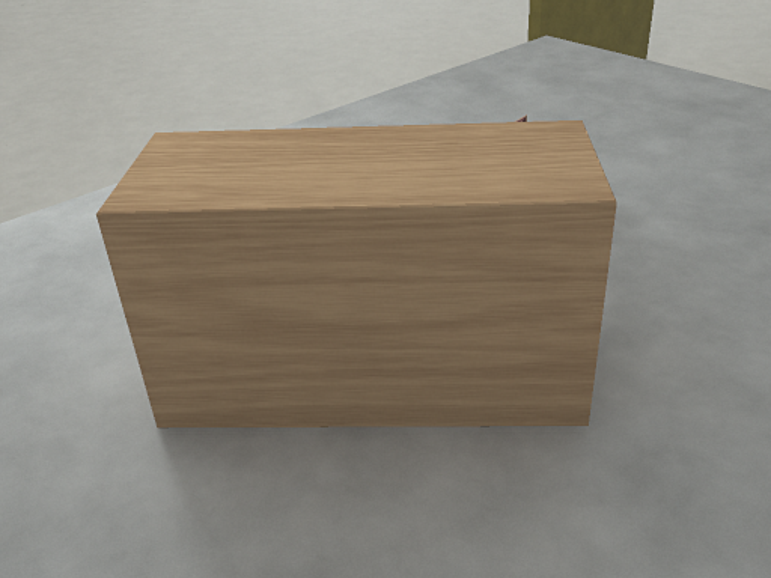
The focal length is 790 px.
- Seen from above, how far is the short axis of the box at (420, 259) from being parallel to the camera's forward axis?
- 3 degrees
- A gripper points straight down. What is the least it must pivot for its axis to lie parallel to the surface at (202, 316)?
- 0 degrees
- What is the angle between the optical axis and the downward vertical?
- 56 degrees
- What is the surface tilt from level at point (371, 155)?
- 0 degrees
